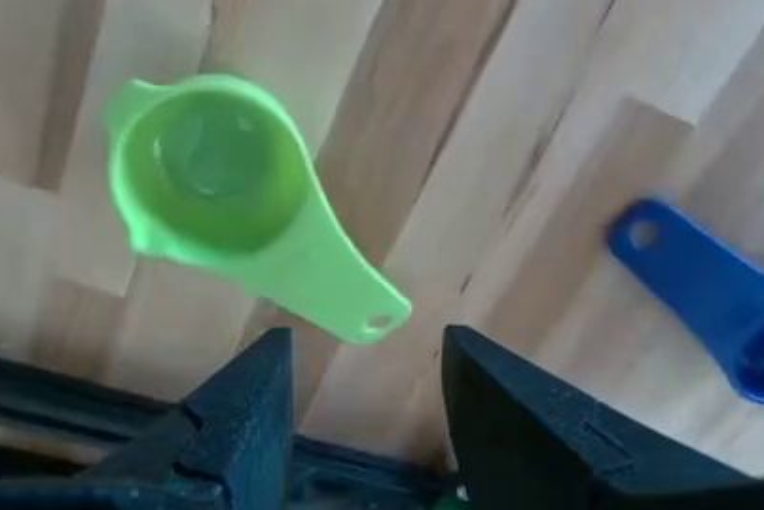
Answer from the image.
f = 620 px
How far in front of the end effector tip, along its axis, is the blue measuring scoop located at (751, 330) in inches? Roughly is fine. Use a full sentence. The approach depth from the fingertips to the blue measuring scoop located at (751, 330) is about 5 in.
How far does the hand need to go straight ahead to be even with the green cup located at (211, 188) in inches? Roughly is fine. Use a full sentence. Along the gripper's pointing direction, the green cup located at (211, 188) lies ahead of the fingertips by 5 in.
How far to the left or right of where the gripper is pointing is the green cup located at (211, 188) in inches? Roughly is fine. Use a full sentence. Seen from the wrist camera, the green cup located at (211, 188) is offset from the fingertips by 2 in left.
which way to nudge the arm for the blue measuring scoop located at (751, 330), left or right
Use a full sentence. The lateral correction needed for the blue measuring scoop located at (751, 330) is to the right.
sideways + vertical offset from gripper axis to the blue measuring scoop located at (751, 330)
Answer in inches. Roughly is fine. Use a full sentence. To center the blue measuring scoop located at (751, 330) on the tool axis, the gripper moves 7 in right and 3 in down.
